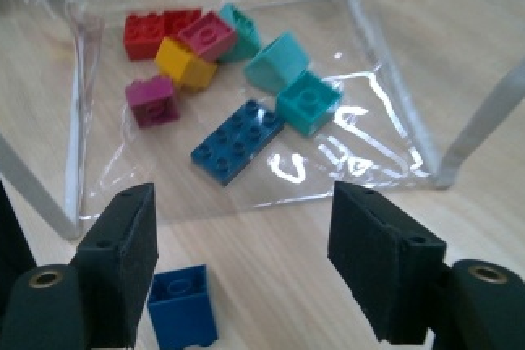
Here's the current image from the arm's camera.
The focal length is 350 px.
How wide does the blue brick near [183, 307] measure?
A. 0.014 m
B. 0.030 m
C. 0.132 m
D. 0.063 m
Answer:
B.
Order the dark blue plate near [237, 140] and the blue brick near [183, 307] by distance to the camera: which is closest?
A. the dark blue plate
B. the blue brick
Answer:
B.
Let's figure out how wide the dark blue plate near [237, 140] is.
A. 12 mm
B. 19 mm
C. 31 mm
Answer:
C.
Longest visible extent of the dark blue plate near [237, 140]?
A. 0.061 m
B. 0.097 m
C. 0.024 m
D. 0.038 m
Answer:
A.
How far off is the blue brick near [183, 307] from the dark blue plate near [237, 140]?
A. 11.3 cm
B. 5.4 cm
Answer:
A.
